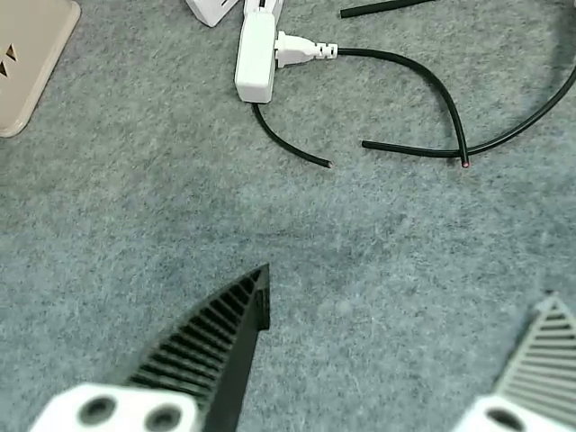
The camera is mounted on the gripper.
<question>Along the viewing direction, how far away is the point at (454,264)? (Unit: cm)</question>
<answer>19.9 cm</answer>
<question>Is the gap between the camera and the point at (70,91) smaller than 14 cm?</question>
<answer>no</answer>
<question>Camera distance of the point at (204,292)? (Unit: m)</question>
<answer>0.237 m</answer>
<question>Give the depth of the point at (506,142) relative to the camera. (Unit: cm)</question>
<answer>21.1 cm</answer>
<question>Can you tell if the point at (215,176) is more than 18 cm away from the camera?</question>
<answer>yes</answer>
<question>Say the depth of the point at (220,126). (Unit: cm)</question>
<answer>27.5 cm</answer>
